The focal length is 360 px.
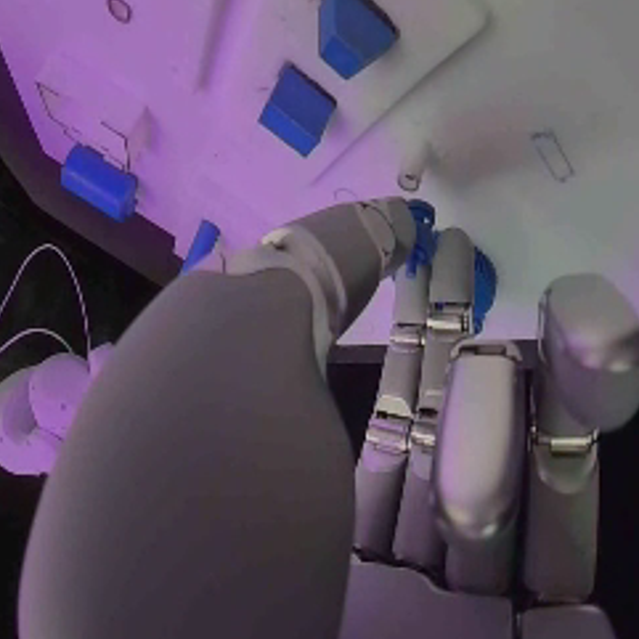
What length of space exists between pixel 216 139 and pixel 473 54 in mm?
139

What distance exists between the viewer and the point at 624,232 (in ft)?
0.37

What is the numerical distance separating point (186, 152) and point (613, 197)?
0.728 ft

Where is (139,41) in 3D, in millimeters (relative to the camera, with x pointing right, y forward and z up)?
(-79, 131, 100)

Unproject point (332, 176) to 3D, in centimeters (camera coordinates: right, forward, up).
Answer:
(0.7, 17.5, 5.7)

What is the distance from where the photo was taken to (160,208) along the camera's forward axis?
1.017 feet

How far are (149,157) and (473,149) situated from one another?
8.48 inches

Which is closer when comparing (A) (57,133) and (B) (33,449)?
(A) (57,133)

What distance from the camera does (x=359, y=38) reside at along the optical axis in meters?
0.09

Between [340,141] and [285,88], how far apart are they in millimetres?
35

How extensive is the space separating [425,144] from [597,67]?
0.225ft

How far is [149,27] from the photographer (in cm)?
12.2

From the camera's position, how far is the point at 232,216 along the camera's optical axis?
0.846 ft

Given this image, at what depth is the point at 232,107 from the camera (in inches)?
5.89

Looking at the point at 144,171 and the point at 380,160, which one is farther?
the point at 144,171

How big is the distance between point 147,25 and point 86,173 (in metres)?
0.17

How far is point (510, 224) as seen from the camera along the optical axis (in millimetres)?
145

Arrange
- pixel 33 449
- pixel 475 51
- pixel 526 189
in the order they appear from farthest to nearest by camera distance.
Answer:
pixel 33 449, pixel 526 189, pixel 475 51

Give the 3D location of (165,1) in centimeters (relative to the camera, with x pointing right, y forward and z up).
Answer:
(-5.6, 10.8, 9.5)

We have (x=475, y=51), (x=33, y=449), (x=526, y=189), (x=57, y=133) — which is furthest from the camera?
(x=33, y=449)

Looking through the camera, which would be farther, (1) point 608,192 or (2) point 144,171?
(2) point 144,171

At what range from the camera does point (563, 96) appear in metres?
0.09

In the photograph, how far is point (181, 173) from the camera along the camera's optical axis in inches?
9.34
